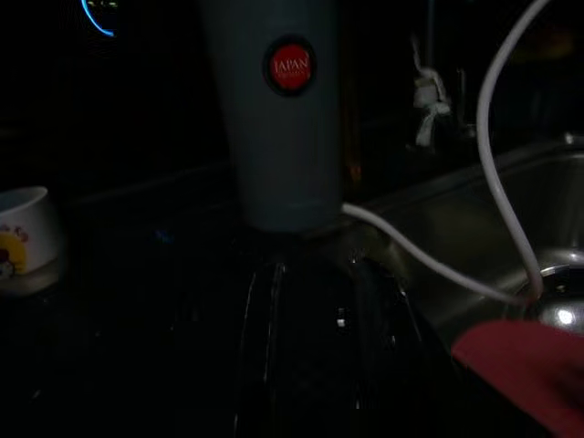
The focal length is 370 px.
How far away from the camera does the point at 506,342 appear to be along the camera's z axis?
1.290 ft

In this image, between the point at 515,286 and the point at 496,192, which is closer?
the point at 496,192

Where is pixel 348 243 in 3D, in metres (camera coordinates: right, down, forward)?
(0.059, 0.030, 0.419)

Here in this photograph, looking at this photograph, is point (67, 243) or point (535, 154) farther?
point (535, 154)

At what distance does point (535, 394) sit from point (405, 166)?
0.30m

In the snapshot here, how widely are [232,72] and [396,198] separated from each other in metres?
0.26

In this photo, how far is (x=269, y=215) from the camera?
0.37m

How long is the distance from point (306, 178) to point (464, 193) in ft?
0.86

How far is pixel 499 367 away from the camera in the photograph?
1.201ft

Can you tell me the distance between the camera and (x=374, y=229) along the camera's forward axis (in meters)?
0.44

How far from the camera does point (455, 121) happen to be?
514 mm

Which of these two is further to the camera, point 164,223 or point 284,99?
point 164,223

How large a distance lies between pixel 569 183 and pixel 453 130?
0.20m

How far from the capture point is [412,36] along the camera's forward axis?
497 millimetres

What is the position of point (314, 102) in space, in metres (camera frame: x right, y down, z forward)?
(0.016, -0.101, 0.329)

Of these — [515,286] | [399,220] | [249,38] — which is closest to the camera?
[249,38]

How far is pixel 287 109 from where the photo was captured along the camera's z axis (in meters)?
0.32

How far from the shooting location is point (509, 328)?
40.8cm

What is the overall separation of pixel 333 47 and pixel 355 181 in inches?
6.97

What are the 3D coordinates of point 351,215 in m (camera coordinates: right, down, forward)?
(0.065, -0.001, 0.436)

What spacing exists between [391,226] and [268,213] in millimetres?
158

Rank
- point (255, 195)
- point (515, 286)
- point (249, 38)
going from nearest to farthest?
point (249, 38) < point (255, 195) < point (515, 286)

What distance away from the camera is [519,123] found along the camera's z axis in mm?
600
